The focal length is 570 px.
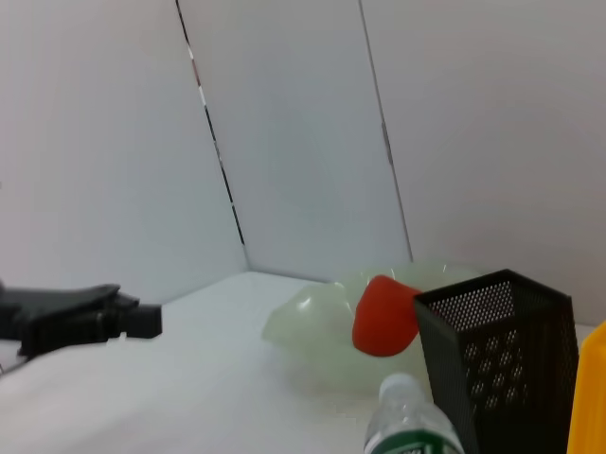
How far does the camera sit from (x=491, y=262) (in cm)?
57.6

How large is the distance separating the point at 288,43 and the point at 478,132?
0.292 m

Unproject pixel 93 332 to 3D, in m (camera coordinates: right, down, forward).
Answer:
(-0.170, 0.082, 0.454)

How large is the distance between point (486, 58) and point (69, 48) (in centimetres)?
59.0

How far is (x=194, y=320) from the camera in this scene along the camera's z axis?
80.5 centimetres

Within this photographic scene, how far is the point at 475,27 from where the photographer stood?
500 mm

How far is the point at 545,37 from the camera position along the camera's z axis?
1.490ft

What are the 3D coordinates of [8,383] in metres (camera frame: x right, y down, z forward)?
(-0.383, 0.198, 0.737)

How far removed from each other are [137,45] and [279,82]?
262 millimetres

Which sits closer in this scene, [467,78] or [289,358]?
[467,78]

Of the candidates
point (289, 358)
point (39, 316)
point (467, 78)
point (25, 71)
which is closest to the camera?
point (39, 316)

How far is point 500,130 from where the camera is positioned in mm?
515

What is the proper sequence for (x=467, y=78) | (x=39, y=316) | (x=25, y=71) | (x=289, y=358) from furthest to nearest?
(x=25, y=71) > (x=289, y=358) > (x=467, y=78) > (x=39, y=316)

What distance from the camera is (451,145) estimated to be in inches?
22.15

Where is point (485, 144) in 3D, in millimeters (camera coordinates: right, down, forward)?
(162, -78, 532)

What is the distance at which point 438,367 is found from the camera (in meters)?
0.370

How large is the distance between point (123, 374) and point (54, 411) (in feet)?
0.274

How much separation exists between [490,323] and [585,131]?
21.8 cm

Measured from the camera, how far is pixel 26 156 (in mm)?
789

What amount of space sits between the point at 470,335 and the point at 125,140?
2.245ft

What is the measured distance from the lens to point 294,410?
50.1cm

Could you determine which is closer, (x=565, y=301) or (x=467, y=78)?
(x=565, y=301)

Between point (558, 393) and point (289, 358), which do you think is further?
point (289, 358)
